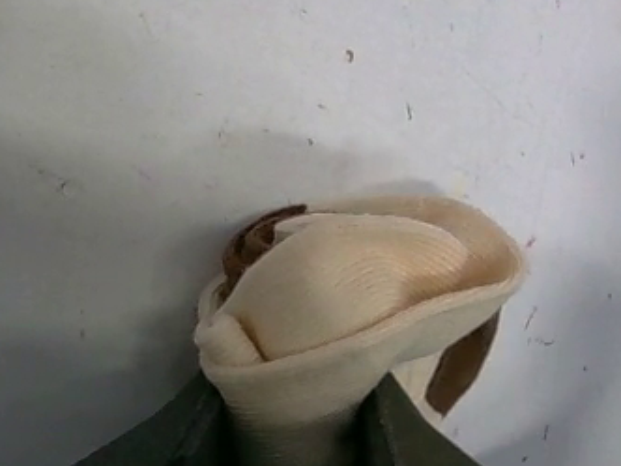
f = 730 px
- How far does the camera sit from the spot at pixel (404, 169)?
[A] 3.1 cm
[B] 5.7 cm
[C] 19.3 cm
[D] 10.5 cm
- [C] 19.3 cm
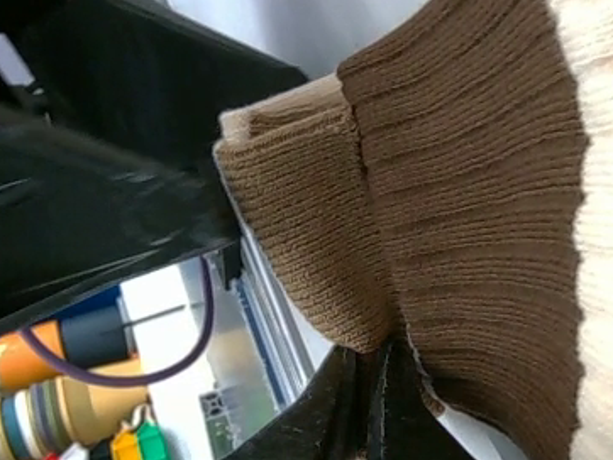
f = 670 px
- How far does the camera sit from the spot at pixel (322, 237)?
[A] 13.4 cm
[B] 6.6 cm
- [A] 13.4 cm
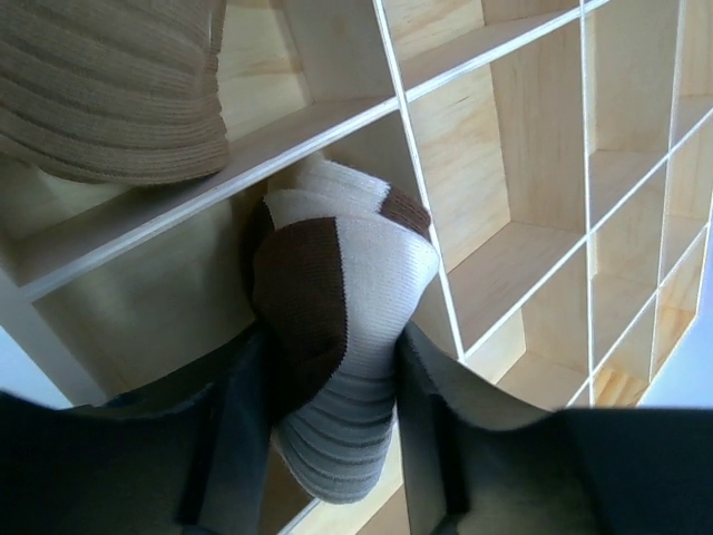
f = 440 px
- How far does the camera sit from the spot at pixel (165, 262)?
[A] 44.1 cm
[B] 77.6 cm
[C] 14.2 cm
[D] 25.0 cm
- [C] 14.2 cm
